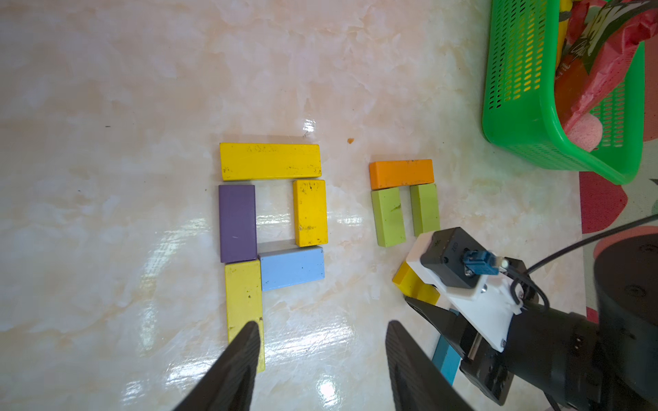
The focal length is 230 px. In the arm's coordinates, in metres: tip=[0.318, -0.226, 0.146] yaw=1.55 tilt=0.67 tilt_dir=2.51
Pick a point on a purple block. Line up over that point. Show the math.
Purple block: at (236, 196)
Going straight down, the gripper lands at: (270, 272)
Error right in the picture ≈ -0.029 m
Error up in the picture ≈ 0.062 m
Picture right, in the arm's axes = (cos(yaw), sin(yaw)) = (cos(1.55), sin(1.55)) = (0.021, 1.000)
Picture up, in the arm's axes = (-sin(yaw), cos(yaw)) = (-1.000, 0.021)
Move = error right * picture right + error up * picture up = -0.029 * (0.021, 1.000) + 0.062 * (-1.000, 0.021) = (-0.063, -0.028) m
Target = tip + move = (0.318, -0.226) + (-0.063, -0.028) = (0.255, -0.254) m
Length of the move = sqrt((-0.063)^2 + (-0.028)^2) = 0.069 m
Lined up before moving (within 0.02 m)? 0.069 >= 0.02, so no
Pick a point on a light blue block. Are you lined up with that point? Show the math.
Light blue block: at (295, 266)
Going straight down, the gripper lands at: (270, 272)
Error right in the picture ≈ 0.023 m
Error up in the picture ≈ 0.003 m
Picture right, in the arm's axes = (cos(yaw), sin(yaw)) = (cos(1.55), sin(1.55)) = (0.021, 1.000)
Picture up, in the arm's axes = (-sin(yaw), cos(yaw)) = (-1.000, 0.021)
Move = error right * picture right + error up * picture up = 0.023 * (0.021, 1.000) + 0.003 * (-1.000, 0.021) = (-0.003, 0.023) m
Target = tip + move = (0.318, -0.226) + (-0.003, 0.023) = (0.315, -0.203) m
Length of the move = sqrt((-0.003)^2 + 0.023^2) = 0.023 m
Lined up (within 0.02 m)? 0.023 >= 0.02, so no
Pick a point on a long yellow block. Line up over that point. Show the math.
Long yellow block: at (250, 161)
Going straight down, the gripper lands at: (270, 272)
Error right in the picture ≈ -0.018 m
Error up in the picture ≈ 0.091 m
Picture right, in the arm's axes = (cos(yaw), sin(yaw)) = (cos(1.55), sin(1.55)) = (0.021, 1.000)
Picture up, in the arm's axes = (-sin(yaw), cos(yaw)) = (-1.000, 0.021)
Move = error right * picture right + error up * picture up = -0.018 * (0.021, 1.000) + 0.091 * (-1.000, 0.021) = (-0.091, -0.016) m
Target = tip + move = (0.318, -0.226) + (-0.091, -0.016) = (0.227, -0.242) m
Length of the move = sqrt((-0.091)^2 + (-0.016)^2) = 0.092 m
Lined up before moving (within 0.02 m)? 0.092 >= 0.02, so no
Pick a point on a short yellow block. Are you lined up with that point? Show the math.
Short yellow block: at (309, 190)
Going straight down, the gripper lands at: (270, 272)
Error right in the picture ≈ 0.037 m
Error up in the picture ≈ 0.070 m
Picture right, in the arm's axes = (cos(yaw), sin(yaw)) = (cos(1.55), sin(1.55)) = (0.021, 1.000)
Picture up, in the arm's axes = (-sin(yaw), cos(yaw)) = (-1.000, 0.021)
Move = error right * picture right + error up * picture up = 0.037 * (0.021, 1.000) + 0.070 * (-1.000, 0.021) = (-0.069, 0.038) m
Target = tip + move = (0.318, -0.226) + (-0.069, 0.038) = (0.249, -0.188) m
Length of the move = sqrt((-0.069)^2 + 0.038^2) = 0.079 m
Lined up (within 0.02 m)? 0.079 >= 0.02, so no
